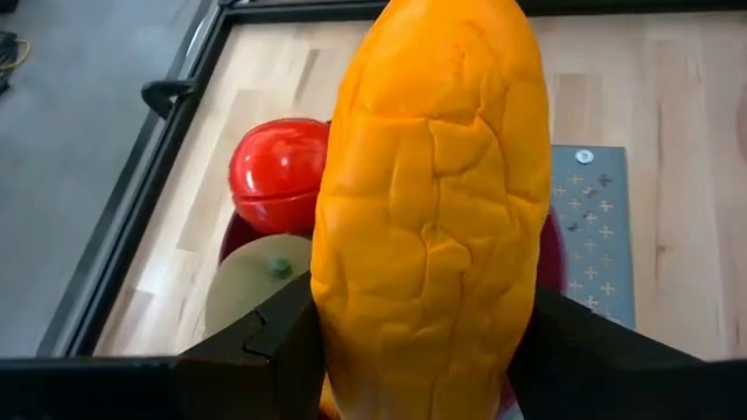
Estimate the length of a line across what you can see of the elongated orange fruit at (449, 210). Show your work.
Actual span ≈ 4.6 cm
Edges: (316, 210), (547, 210)
Span in pixels = 547 - 316 = 231 px
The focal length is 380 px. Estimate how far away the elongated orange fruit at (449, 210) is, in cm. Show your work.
Distance from the camera = focal length · actual span / span in pixels = 380 · 4.6 / 231 = 7.6 cm
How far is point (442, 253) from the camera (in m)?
0.070
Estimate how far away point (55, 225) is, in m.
1.722
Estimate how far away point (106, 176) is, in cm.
178.5
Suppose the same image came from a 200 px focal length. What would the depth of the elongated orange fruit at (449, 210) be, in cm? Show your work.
Distance from the camera = focal length · actual span / span in pixels = 200 · 4.6 / 231 = 4.0 cm
